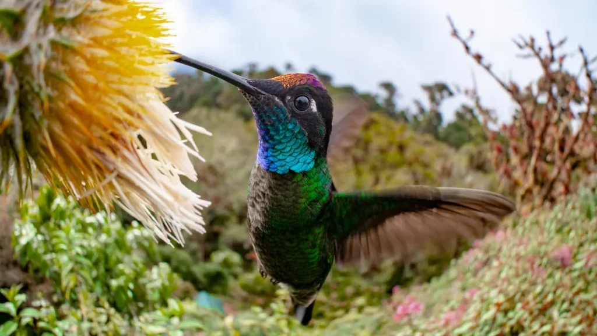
| the hummingbird distance to camera | 24.2 centimetres |
| depth to pixel (x=32, y=149) | 16.9 centimetres |
| depth at pixel (x=97, y=122) | 17.3 centimetres |
| Euclidean pixel (x=97, y=122)–the hummingbird at (x=325, y=211) | 9.3 centimetres |
| Distance (pixel (x=10, y=73), pixel (x=32, y=149)) | 2.0 centimetres |
